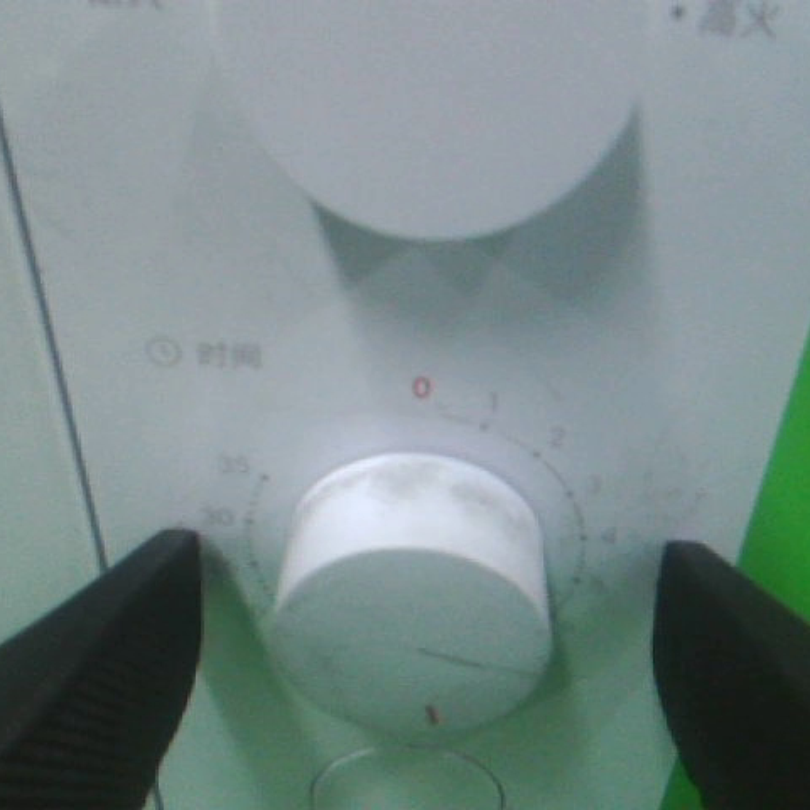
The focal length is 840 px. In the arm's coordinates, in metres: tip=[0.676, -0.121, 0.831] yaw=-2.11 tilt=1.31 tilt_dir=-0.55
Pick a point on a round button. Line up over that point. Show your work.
Round button: at (407, 785)
Spot straight below the gripper: (441, 593)
Gap right in the image ≈ -0.003 m
Gap up in the image ≈ 0.001 m
Image right, in the arm's axes = (cos(yaw), sin(yaw)) = (cos(-2.11), sin(-2.11)) = (-0.513, -0.858)
Image up, in the arm's axes = (-sin(yaw), cos(yaw)) = (0.858, -0.513)
Move = gap right × image right + gap up × image up = -0.003 × (-0.513, -0.858) + 0.001 × (0.858, -0.513) = (0.002, 0.002) m
Goal = tip + move = (0.676, -0.121) + (0.002, 0.002) = (0.678, -0.119) m
Length of the move = √(0.002² + 0.002²) = 0.003 m
Already lined up (within 0.02 m)? 0.003 < 0.02, so yes
